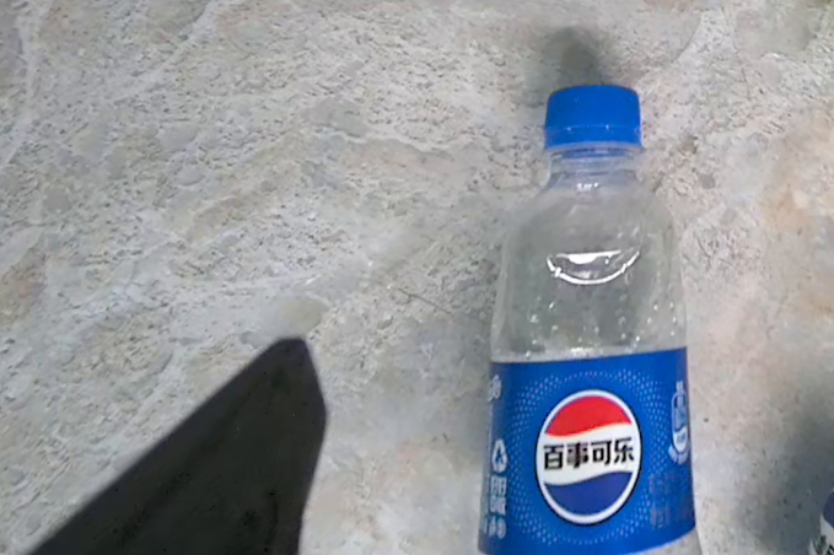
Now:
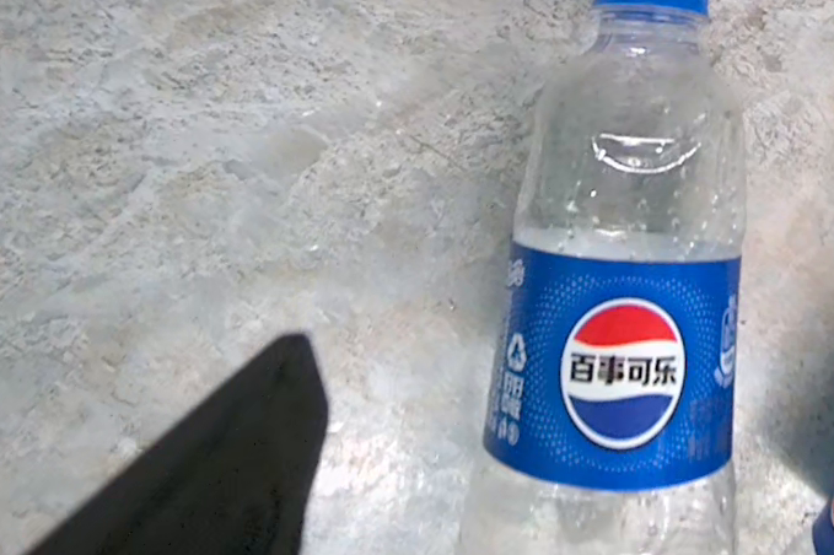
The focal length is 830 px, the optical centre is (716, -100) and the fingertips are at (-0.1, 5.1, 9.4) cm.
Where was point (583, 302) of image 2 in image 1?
[550, 400]
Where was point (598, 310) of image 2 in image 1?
[563, 404]
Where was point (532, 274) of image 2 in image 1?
[507, 385]
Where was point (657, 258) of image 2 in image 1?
[609, 353]
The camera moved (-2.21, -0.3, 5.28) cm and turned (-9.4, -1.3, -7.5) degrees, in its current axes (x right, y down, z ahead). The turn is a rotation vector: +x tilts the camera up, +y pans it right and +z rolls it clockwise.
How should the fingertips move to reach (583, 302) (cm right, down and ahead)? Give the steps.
In image 1: (550, 400)
Lens distortion: small, but non-square pixels can throw off triangulation
Depth by eye ≈ 17.8 cm
Right of the camera ≈ -2.9 cm
Down from the camera ≈ 8.0 cm
Offset = (right, down, depth) - fingertips = (-2.9, 8.0, 17.8) - (-0.1, 5.1, 9.4) = (-2.8, 2.9, 8.4) cm
If I closed now, would that point be between the fingertips? no
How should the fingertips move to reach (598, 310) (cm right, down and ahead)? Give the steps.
In image 1: (563, 404)
Lens distortion: small, but non-square pixels can throw off triangulation
Depth by eye ≈ 17.7 cm
Right of the camera ≈ -2.5 cm
Down from the camera ≈ 8.1 cm
Offset = (right, down, depth) - fingertips = (-2.5, 8.1, 17.7) - (-0.1, 5.1, 9.4) = (-2.4, 3.0, 8.3) cm
If I closed now, would that point be between the fingertips? no
